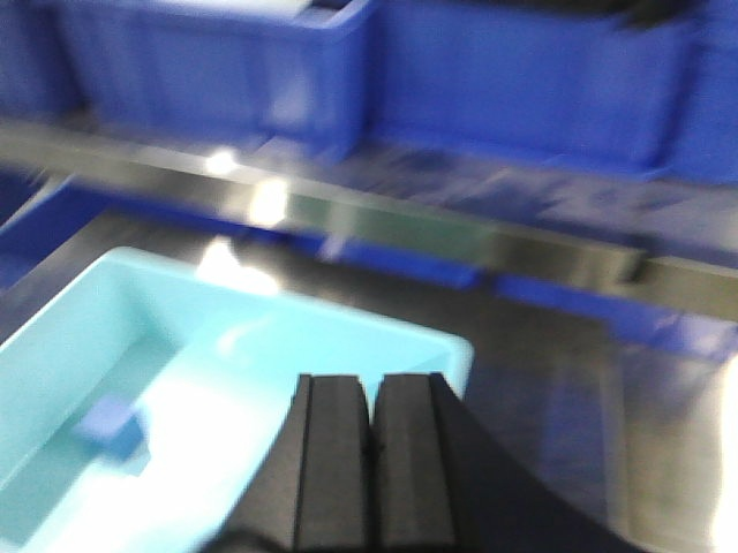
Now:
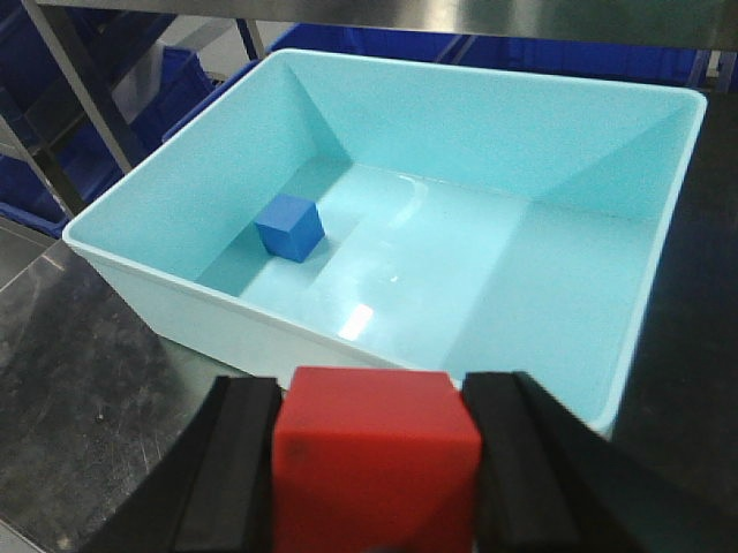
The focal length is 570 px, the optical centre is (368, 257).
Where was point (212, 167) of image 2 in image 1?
[32, 377]
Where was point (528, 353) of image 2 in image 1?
out of view
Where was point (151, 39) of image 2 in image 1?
out of view
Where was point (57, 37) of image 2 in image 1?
out of view
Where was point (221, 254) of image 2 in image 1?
[35, 456]
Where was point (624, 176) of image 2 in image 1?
hidden
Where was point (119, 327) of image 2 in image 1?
out of view
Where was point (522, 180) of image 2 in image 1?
hidden
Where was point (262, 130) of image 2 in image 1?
[88, 330]
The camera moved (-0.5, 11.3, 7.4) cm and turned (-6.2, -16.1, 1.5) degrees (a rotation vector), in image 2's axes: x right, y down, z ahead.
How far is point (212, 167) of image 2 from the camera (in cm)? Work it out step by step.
In image 1: (32, 377)
Lens distortion: small
With the camera's turn undone = (32, 377) rotated by (6.2, 16.1, -1.5) degrees = (227, 310)
Shift in y = 310 - 167 = 143 px
Pixels from centre = 310 - 257 = 53 px
Depth = (focal length * move down - pixels from centre * move ahead) / shift = (570 * 11.3 - 53 * 7.4) / 143 = (6441 - 392.2) / 143 = 6048.8 / 143 = 42.3 cm
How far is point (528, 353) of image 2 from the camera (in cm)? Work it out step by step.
In image 1: out of view, so can't triangulate
Depth by eye: about 34.3 cm
